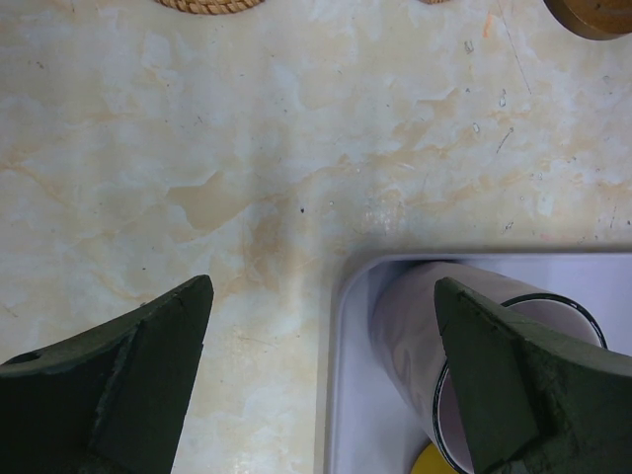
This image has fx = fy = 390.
- how far sideways is the purple cup at (414, 336) from the tool tip
[mm] Use a full sentence.
- The left/right gap between the gripper fingers and the purple cup at (414, 336) measures 43 millimetres to the right.
